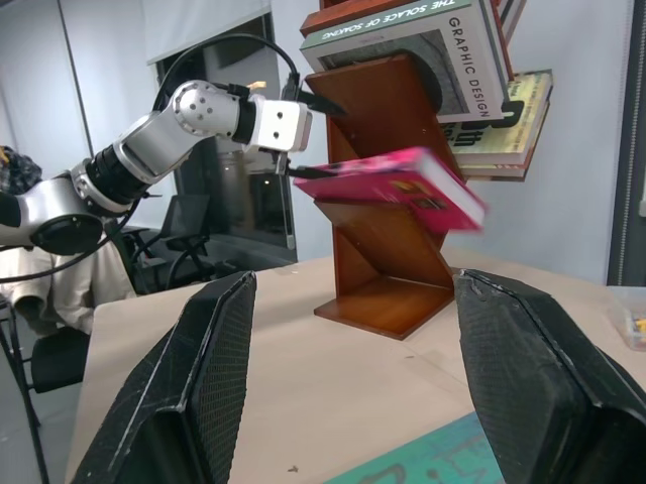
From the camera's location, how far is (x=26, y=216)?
0.388 m

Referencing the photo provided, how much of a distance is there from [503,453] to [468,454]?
25.4cm

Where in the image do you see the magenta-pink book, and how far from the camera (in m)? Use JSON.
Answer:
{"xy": [389, 187], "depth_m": 0.443}

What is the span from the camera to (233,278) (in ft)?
0.309

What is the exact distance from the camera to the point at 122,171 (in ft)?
1.324

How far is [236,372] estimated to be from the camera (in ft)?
0.265

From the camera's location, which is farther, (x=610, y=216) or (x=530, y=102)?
(x=610, y=216)

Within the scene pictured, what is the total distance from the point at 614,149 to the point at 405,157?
53.1 cm

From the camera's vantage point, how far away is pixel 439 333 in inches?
19.95

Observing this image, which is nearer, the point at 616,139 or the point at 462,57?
the point at 462,57

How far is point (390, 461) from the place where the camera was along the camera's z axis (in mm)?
292

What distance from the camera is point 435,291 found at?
0.615m

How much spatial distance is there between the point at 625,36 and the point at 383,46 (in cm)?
49.1

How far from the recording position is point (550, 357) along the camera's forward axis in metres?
0.064

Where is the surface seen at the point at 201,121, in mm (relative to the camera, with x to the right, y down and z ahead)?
(-117, -119, 394)

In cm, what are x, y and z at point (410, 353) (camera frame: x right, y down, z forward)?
(10.7, 13.3, 47.0)

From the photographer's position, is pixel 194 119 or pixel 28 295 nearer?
pixel 194 119

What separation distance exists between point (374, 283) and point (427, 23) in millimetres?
401
